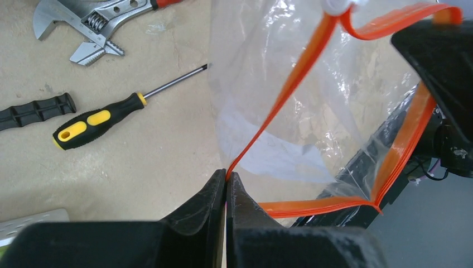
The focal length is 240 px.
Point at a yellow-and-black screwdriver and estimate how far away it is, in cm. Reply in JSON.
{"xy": [89, 125], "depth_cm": 25.7}
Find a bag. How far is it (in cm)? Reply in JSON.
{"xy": [317, 160], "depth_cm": 42.2}
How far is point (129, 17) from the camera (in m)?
0.28
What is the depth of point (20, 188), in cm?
26.3
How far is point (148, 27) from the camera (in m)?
0.30
